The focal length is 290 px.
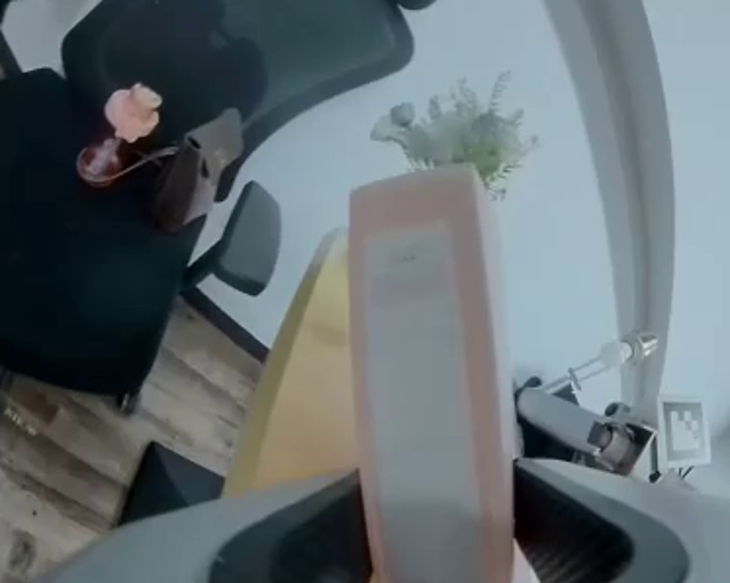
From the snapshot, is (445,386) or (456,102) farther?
(456,102)

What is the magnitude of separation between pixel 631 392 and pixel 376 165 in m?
1.848

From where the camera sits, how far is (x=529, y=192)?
2.388ft

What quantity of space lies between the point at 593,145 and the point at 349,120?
65.6 cm

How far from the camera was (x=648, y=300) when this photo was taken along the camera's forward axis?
86.0 centimetres

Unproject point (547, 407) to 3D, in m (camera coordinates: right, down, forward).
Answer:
(0.141, 0.092, 0.192)

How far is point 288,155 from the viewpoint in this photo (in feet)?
2.352

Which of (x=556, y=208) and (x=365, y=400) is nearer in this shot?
(x=365, y=400)

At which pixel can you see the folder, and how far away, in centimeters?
(423, 374), 8.4 centimeters

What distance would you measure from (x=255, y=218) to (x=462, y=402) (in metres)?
0.440

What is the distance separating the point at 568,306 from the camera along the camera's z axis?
0.934 m

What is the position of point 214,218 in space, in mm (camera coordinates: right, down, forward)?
(-408, -198, 790)

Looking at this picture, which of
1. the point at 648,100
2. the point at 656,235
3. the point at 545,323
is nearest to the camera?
the point at 648,100

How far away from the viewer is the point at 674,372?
0.926 m

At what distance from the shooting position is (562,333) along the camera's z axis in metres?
1.006

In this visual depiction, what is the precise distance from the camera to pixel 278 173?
744 millimetres

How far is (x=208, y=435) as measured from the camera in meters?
0.780

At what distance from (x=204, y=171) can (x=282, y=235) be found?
1.269ft
